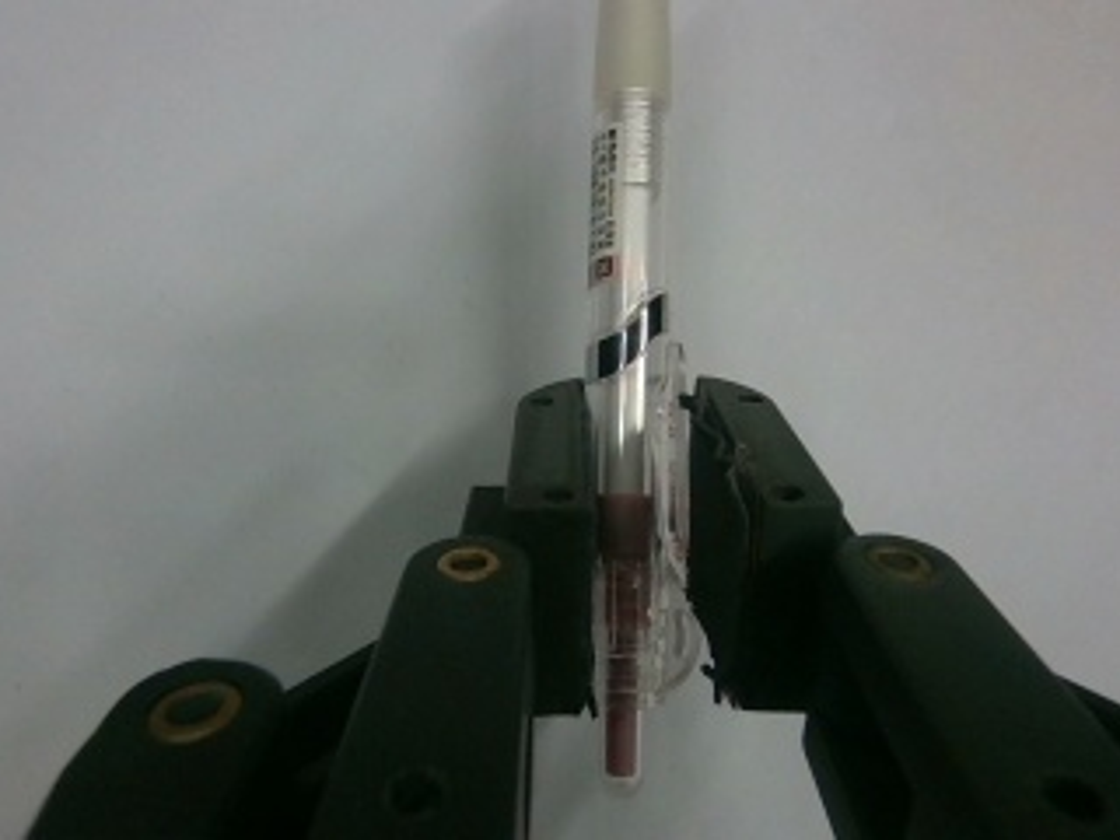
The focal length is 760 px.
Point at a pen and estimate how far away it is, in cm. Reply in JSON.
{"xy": [645, 628], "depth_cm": 8.8}
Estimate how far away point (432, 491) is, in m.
0.125
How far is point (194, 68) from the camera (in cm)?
14.4
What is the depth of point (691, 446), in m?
0.092
